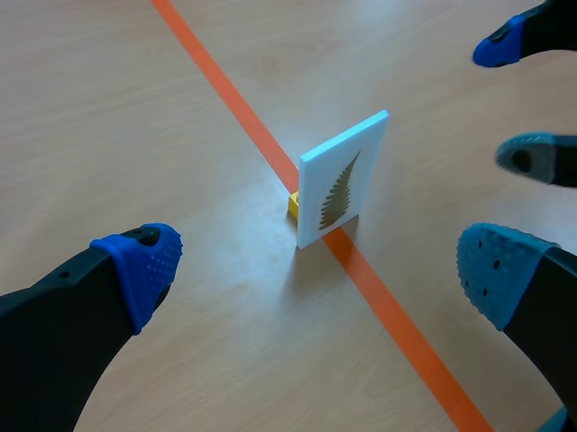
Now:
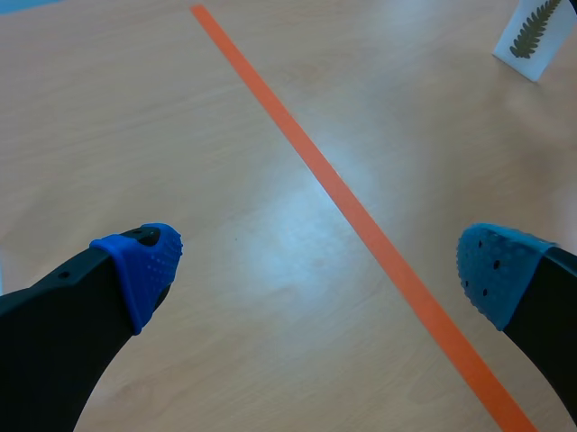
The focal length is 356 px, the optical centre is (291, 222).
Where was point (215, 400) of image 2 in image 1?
[164, 402]
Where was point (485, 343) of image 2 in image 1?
[439, 336]
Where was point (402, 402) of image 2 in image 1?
[356, 398]
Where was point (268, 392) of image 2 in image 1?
[220, 393]
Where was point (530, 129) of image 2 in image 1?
[486, 125]
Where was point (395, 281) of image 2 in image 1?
[352, 276]
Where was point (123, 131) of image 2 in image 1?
[71, 122]
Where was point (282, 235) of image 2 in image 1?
[238, 230]
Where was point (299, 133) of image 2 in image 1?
[259, 126]
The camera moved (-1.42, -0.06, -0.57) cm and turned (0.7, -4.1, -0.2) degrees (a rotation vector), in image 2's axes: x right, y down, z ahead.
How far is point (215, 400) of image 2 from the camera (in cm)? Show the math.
In image 1: (164, 402)
Lens distortion: small
Corrected for the turn = (164, 402) rotated by (-0.7, 4.1, 0.2) degrees = (191, 403)
Parallax in x = 191 − 215 = -24 px
Pixels from centre = 191 − 291 = -100 px
Depth = (focal length × move right − pixels from centre × move ahead) ÷ parallax = (356 × (-1.42) − (-100) × (-0.57)) ÷ (-24) = (-505.52 − 57) ÷ (-24) = -562.52 ÷ (-24) = 23.4 cm
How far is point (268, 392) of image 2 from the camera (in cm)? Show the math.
In image 1: (220, 393)
Lens distortion: small
Corrected for the turn = (220, 393) rotated by (-0.7, 4.1, 0.2) degrees = (245, 396)
Parallax in x = 245 − 268 = -23 px
Pixels from centre = 245 − 291 = -46 px
Depth = (focal length × move right − pixels from centre × move ahead) ÷ parallax = (356 × (-1.42) − (-46) × (-0.57)) ÷ (-23) = (-505.52 − 26.22) ÷ (-23) = -531.74 ÷ (-23) = 23.1 cm
